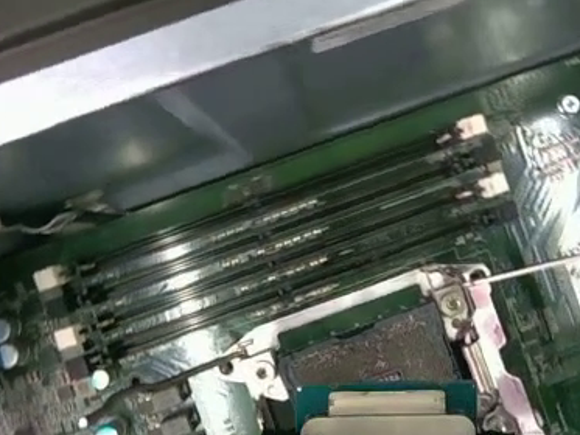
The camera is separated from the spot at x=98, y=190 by 20.0 cm.
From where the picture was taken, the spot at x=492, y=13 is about 12.7 cm away.
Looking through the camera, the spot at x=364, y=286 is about 21.7 cm away.
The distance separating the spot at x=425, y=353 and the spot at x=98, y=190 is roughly 12.1 cm.
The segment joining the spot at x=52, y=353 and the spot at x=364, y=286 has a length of 11.4 cm.
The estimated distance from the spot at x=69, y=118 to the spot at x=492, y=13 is 9.3 cm.
